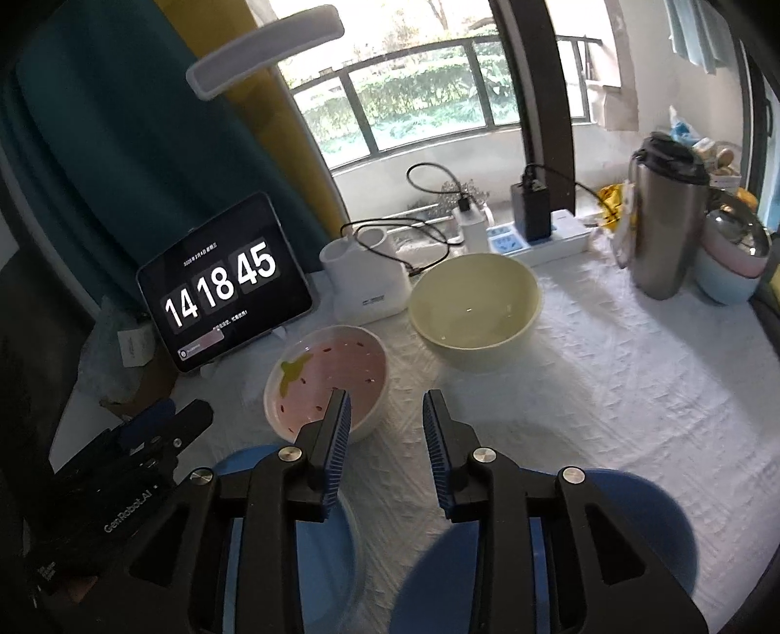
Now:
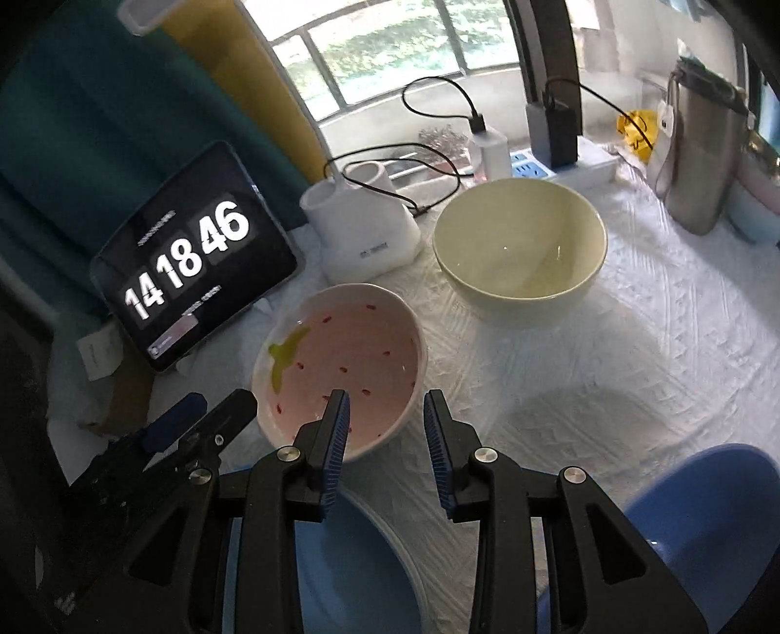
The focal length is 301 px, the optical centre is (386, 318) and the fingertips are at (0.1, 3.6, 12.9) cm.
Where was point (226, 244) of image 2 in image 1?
[256, 278]
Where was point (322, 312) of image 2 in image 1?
[324, 344]
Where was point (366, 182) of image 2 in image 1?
[372, 245]
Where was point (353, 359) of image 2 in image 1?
[343, 381]
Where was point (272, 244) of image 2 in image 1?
[293, 283]
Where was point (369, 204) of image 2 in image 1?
[373, 263]
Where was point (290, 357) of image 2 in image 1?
[296, 373]
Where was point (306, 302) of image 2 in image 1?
[314, 334]
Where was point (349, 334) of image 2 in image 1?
[342, 363]
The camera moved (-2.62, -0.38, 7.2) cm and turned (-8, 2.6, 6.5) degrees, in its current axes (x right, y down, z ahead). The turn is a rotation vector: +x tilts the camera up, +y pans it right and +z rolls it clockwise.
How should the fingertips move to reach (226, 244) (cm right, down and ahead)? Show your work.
In image 1: (256, 278)
Lens distortion: too large to triangulate
Depth by eye ≈ 27.7 cm
Right of the camera ≈ -16.7 cm
Down from the camera ≈ -7.8 cm
From the fingertips = (right, down, depth) − fingertips = (-16.7, -7.8, 27.7) − (0.1, 3.6, 12.9) = (-16.8, -11.4, 14.8) cm
Between the fingers? no
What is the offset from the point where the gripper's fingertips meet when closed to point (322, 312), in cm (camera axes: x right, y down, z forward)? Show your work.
In image 1: (324, 344)
Lens distortion: small
With the camera's turn undone = (324, 344) rotated by (8, -2.6, -6.5) degrees = (311, 310)
Parallax in x = 311 − 322 = -11 px
Pixels from centre = 311 − 386 = -75 px
Depth = (focal length × move right − pixels from centre × move ahead) ÷ parallax = (301 × (-2.62) − (-75) × 7.2) ÷ (-11) = (-788.62 − (-540)) ÷ (-11) = -248.62 ÷ (-11) = 22.6 cm
Right of the camera = (x − centre x) × depth ÷ focal length = (322 − 386) × 22.6 ÷ 301 = -4.8 cm
Down from the camera = (y − centre y) × depth ÷ focal length = (312 − 318) × 22.6 ÷ 301 = -0.5 cm
From the fingertips = (right, down, depth) − fingertips = (-4.8, -0.5, 22.6) − (0.1, 3.6, 12.9) = (-4.9, -4.1, 9.7) cm
Between the fingers? no
